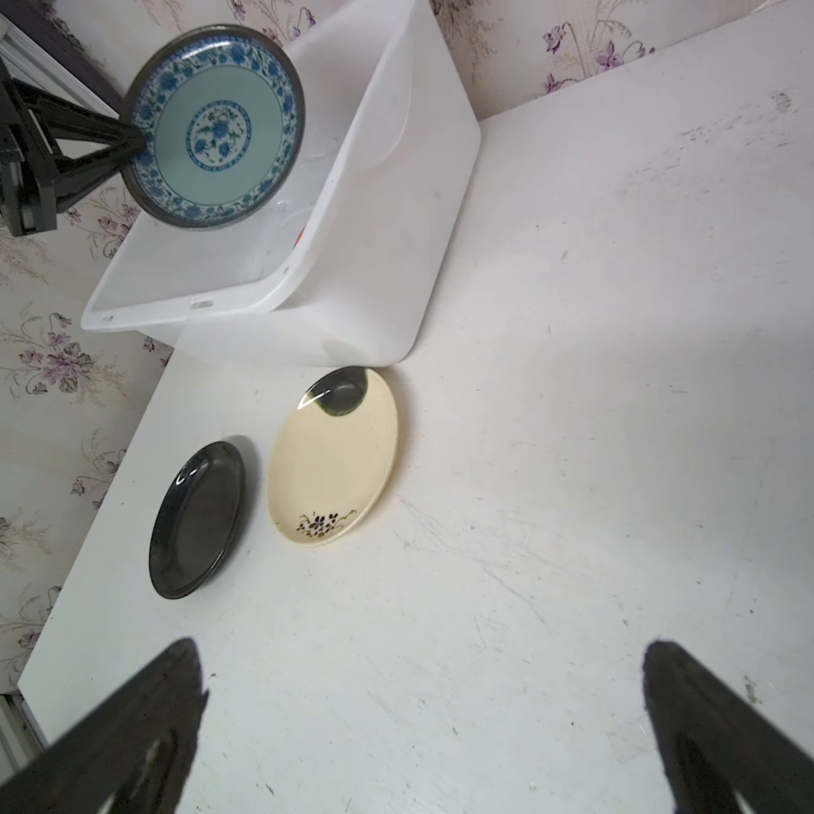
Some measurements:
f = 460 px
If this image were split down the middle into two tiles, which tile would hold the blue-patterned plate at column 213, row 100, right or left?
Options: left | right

left

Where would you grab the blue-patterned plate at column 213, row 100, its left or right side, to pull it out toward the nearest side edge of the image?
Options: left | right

left

